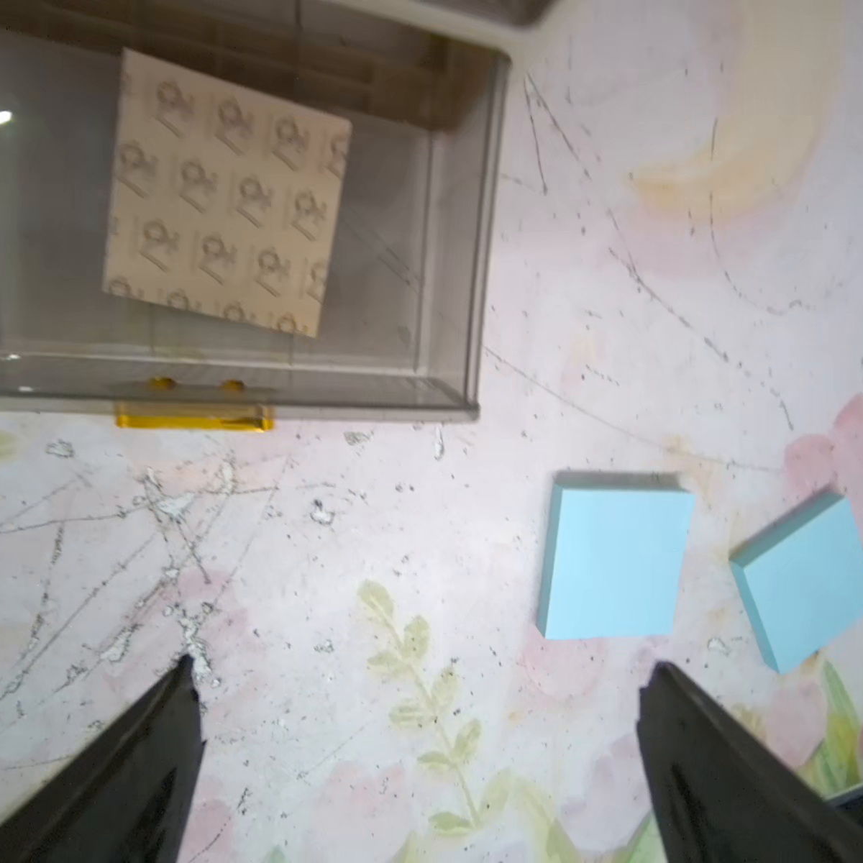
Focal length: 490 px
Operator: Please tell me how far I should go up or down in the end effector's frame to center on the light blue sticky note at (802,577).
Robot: Down: 12 cm.
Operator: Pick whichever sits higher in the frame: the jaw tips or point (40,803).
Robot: The jaw tips.
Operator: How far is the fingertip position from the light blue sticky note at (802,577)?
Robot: Around 30 cm.
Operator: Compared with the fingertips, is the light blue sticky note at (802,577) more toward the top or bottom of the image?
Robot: Top.
